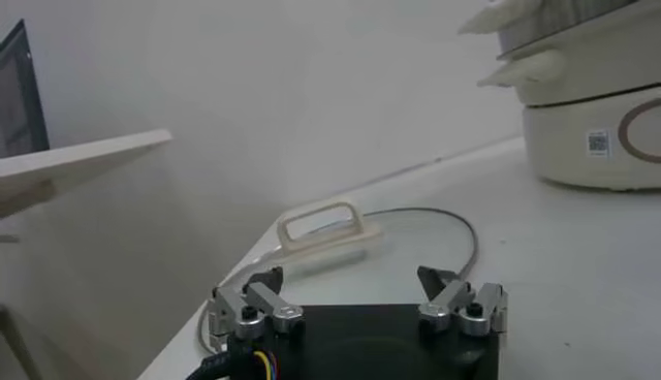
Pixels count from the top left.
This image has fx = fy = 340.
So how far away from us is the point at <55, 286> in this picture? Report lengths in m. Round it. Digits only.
0.87
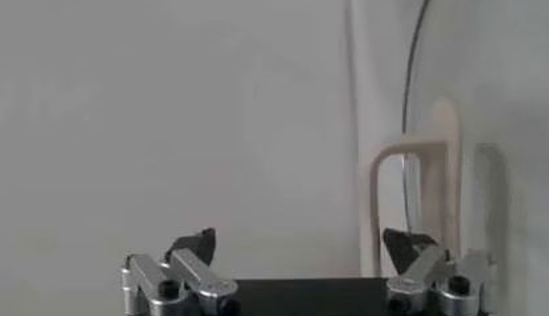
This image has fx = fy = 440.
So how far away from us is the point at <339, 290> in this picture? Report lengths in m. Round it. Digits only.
0.17
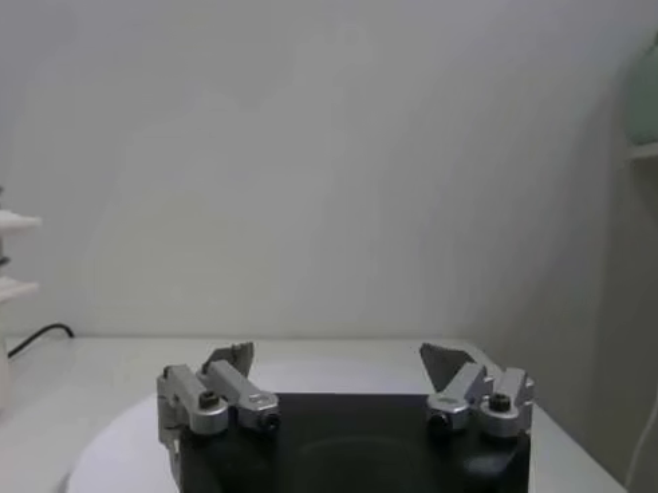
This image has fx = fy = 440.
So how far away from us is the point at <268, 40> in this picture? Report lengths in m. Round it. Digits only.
0.61
